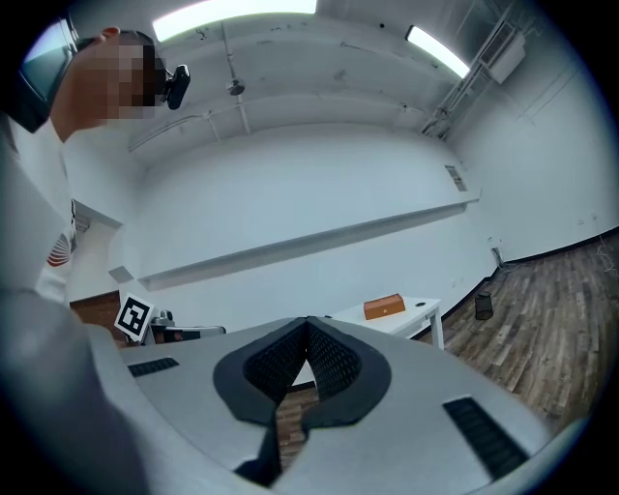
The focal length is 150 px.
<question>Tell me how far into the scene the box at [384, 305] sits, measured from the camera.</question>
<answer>0.78 m</answer>
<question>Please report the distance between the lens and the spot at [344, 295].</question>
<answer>1.39 m</answer>
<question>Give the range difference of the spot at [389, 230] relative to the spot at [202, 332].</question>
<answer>1.41 m</answer>
